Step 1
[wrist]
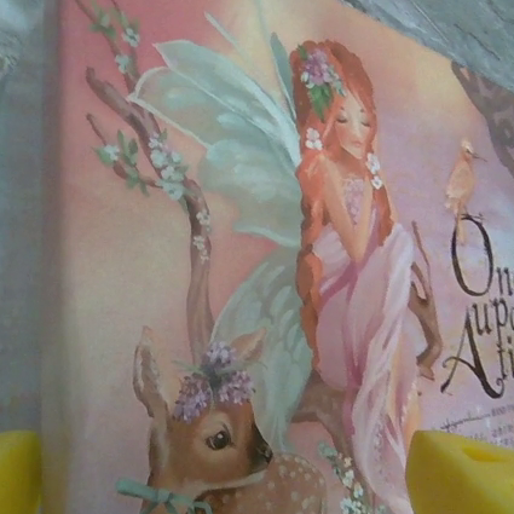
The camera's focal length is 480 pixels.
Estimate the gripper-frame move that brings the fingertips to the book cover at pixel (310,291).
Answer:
Right by 1.9 cm, then up by 2.2 cm, then forward by 2.9 cm
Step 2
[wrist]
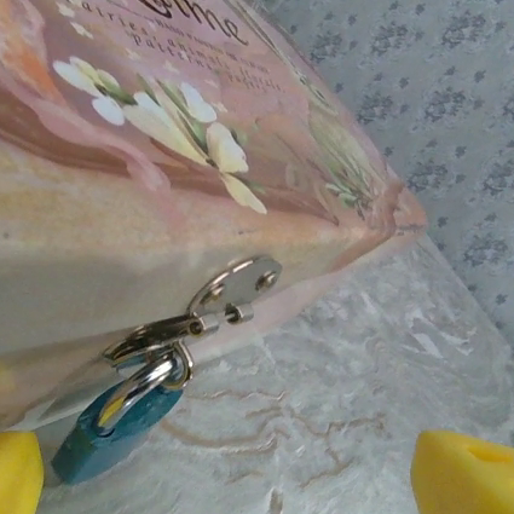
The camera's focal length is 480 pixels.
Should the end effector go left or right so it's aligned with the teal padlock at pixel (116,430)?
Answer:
Left
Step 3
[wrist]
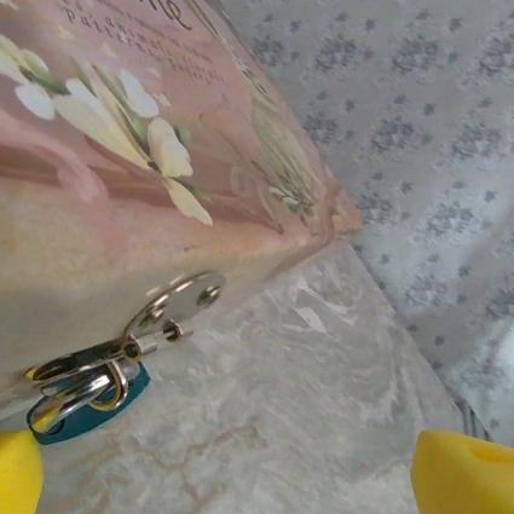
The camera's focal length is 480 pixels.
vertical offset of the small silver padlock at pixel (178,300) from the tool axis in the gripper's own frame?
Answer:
Up by 3.5 cm
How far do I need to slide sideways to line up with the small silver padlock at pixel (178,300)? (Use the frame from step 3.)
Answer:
Left by 0.8 cm
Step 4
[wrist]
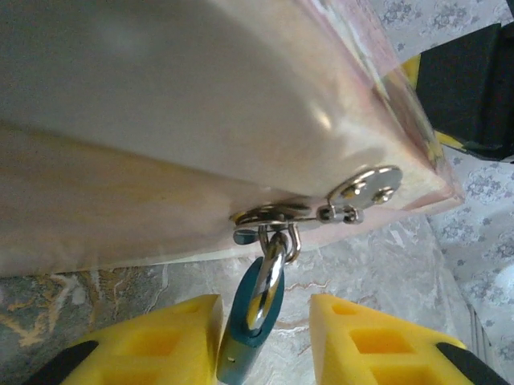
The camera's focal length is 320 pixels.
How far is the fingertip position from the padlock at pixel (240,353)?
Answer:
1.6 cm
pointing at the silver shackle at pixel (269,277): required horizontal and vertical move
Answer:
Right by 0.1 cm, then up by 2.2 cm
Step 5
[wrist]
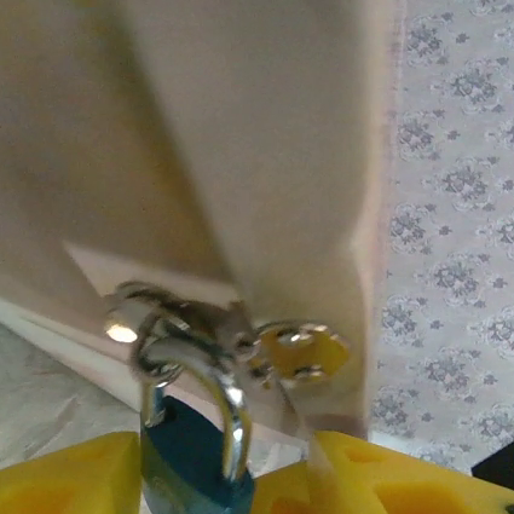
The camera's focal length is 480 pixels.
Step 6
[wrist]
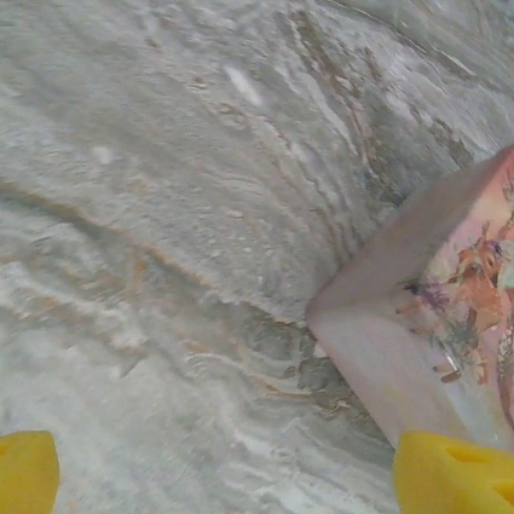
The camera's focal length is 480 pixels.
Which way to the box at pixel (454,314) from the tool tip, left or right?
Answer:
Right
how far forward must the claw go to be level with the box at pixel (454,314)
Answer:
14.0 cm
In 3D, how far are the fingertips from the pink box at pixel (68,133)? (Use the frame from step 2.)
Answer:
6.7 cm
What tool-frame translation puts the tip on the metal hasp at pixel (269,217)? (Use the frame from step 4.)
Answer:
Right by 0.1 cm, then up by 3.3 cm, then back by 0.2 cm
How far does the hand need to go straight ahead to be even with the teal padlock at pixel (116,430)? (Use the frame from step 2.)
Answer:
0.7 cm
